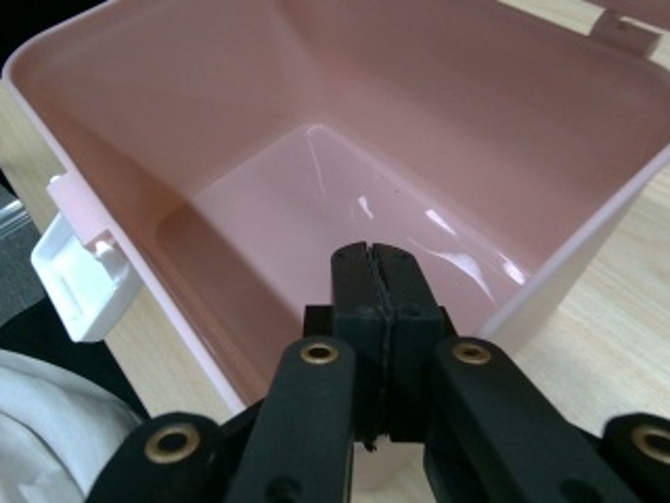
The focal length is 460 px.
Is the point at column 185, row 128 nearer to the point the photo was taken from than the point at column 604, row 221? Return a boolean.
false
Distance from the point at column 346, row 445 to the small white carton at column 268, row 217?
not in the image
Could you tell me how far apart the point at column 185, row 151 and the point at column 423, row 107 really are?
0.143 m
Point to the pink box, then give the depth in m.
column 388, row 198, 0.284 m
